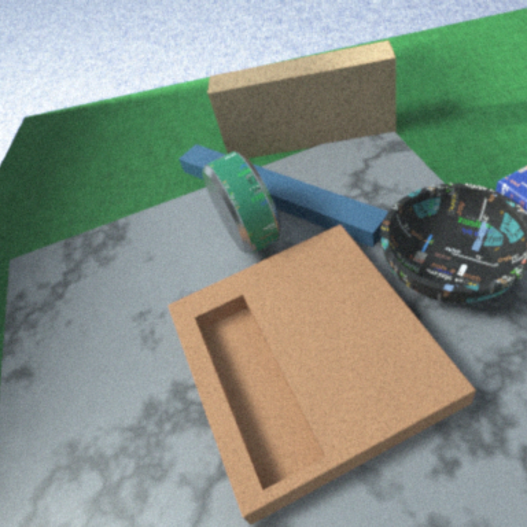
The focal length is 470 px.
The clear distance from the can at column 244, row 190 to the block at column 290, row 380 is 1.2 centimeters.
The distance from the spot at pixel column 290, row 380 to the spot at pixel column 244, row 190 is 14.8 centimeters.
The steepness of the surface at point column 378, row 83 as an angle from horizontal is 90°.
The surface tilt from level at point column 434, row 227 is 36°.
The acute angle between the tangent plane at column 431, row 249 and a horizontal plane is 0°.
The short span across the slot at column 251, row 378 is 4.2 centimeters.
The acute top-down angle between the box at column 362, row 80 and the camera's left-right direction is 1°.
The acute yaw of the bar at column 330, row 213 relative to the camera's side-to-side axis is 39°.
